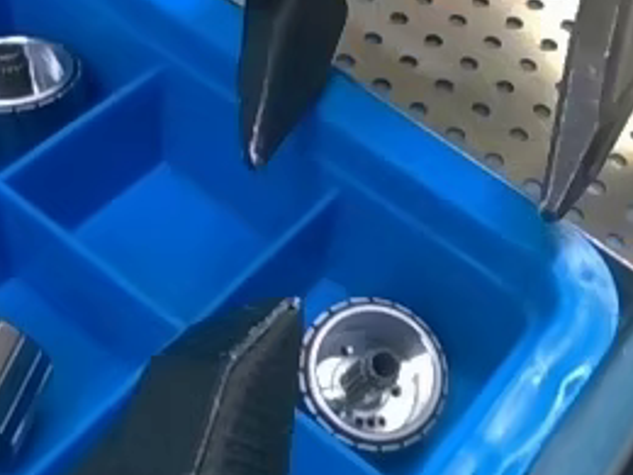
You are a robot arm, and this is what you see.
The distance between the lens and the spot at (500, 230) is 204 mm.
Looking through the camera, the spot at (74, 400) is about 228 mm away.
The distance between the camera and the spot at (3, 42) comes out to 263 mm.
